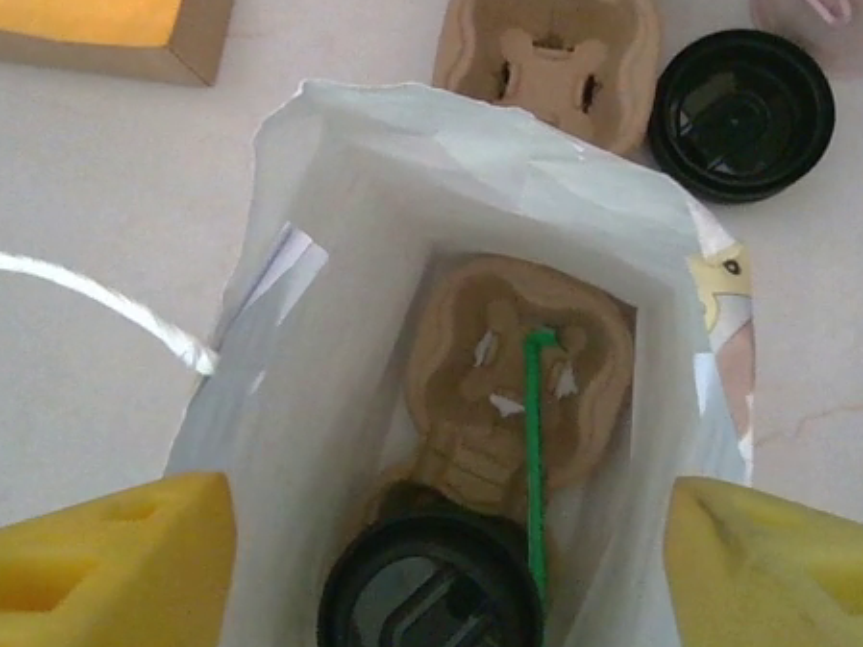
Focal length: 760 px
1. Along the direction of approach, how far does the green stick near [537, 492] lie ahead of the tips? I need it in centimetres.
21.1
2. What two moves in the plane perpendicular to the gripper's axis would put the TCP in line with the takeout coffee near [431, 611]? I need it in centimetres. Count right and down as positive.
-0.7, 18.4
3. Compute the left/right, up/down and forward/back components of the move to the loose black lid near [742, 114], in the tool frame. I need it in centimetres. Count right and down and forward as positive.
15.7, 4.8, 32.5
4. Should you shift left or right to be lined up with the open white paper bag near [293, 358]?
left
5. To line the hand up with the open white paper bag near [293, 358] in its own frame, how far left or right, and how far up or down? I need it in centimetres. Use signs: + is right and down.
-5.0, 6.8
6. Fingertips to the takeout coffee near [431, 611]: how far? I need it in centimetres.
22.3
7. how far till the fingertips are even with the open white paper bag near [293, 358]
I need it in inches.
5.0
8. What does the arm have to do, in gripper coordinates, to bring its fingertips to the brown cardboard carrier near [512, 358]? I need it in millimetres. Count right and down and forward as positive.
34, 172, 275
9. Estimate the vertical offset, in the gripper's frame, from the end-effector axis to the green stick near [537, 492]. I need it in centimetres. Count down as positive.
20.8
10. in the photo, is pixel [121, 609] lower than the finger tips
yes
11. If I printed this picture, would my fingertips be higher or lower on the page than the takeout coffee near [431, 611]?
higher
